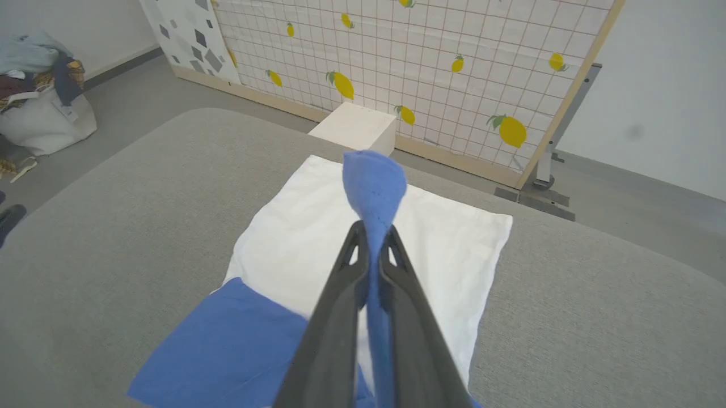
Checking point (248, 62) against point (115, 221), the farther from the camera turns out to be point (248, 62).
In camera coordinates, point (447, 197) has a depth of 0.451 metres.
For point (573, 291) versus point (153, 50), closer to the camera is point (573, 291).
